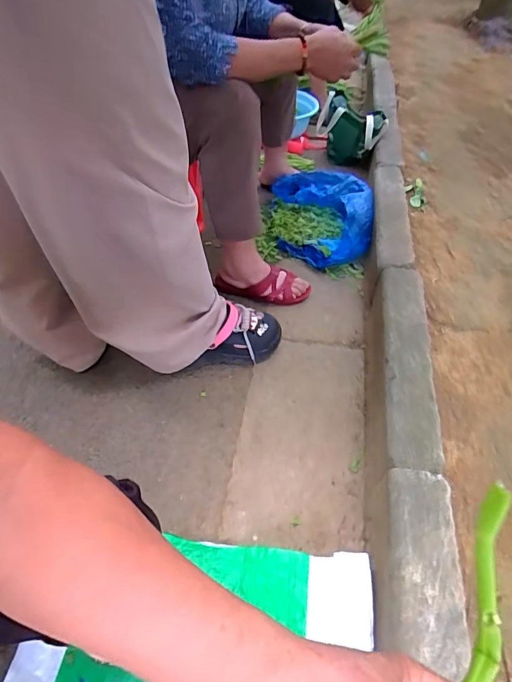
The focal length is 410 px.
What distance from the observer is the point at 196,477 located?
78.8 centimetres

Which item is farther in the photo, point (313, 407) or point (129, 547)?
point (313, 407)

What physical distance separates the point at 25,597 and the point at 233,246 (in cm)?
85.4

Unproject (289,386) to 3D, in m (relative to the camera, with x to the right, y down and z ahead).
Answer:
(0.075, 0.102, 0.924)

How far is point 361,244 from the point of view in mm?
1151

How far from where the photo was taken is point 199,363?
0.92 meters

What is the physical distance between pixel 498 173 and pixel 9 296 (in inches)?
63.57

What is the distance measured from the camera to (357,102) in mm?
1972

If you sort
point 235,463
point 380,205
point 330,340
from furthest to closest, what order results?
point 380,205 → point 330,340 → point 235,463

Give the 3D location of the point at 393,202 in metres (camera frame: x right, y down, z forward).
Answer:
(0.388, -0.392, 1.171)

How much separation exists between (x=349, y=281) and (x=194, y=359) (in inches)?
19.95

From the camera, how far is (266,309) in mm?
1034

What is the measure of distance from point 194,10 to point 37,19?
0.928 ft

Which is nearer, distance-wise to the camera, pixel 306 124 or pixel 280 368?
pixel 280 368

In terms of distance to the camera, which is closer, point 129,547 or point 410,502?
point 129,547

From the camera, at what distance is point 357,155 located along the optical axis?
1476 mm

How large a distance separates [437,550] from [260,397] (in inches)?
16.96

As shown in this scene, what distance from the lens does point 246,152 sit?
0.81m

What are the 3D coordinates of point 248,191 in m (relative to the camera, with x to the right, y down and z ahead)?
(-0.017, -0.329, 0.911)

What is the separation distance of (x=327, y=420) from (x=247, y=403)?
0.17 meters

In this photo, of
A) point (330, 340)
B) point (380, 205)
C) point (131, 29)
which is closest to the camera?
point (131, 29)

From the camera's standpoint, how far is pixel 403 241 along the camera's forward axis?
1020 millimetres

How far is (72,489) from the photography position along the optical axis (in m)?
0.24
